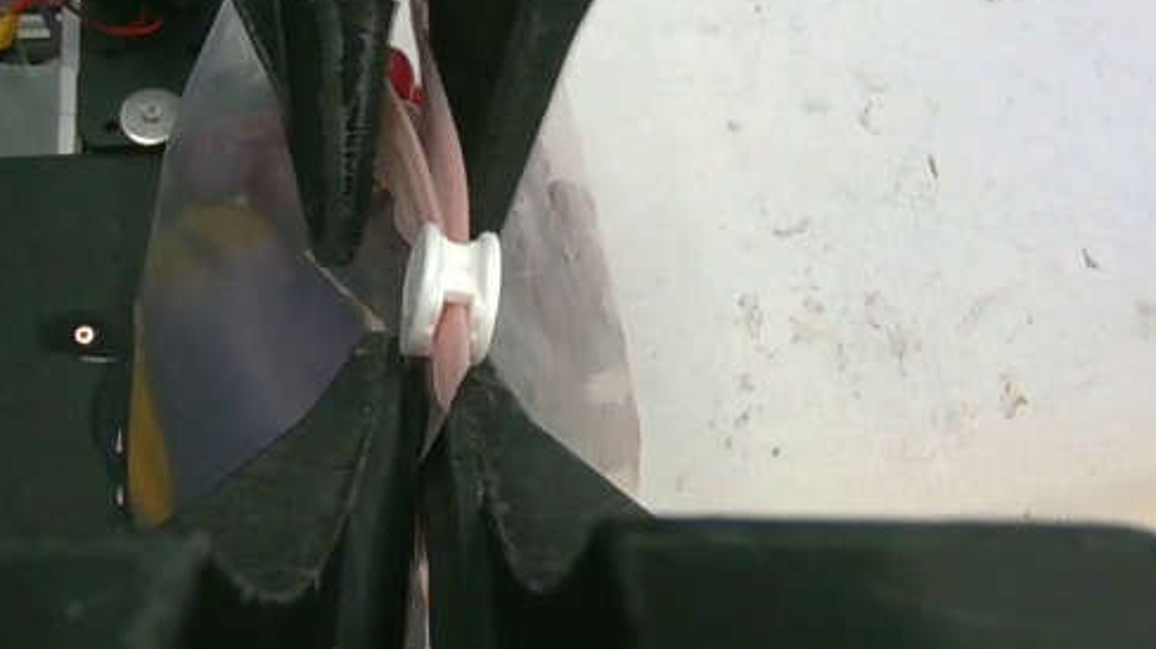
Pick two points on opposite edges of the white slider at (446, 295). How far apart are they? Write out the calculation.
Physical span ~ 1.2 cm
Edges: (404, 289), (498, 303)
Span in pixels = sqrt((498 - 404)**2 + (303 - 289)**2) = 95 px
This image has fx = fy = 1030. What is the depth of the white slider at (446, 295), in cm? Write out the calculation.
Distance from the camera = focal length * physical span / span in pixels = 1030 * 1.2 / 95 = 13.0 cm
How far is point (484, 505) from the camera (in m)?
0.084
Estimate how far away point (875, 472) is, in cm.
46.9
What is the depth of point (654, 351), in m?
0.477
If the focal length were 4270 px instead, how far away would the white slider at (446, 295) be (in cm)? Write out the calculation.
Distance from the camera = focal length * physical span / span in pixels = 4270 * 1.2 / 95 = 53.9 cm
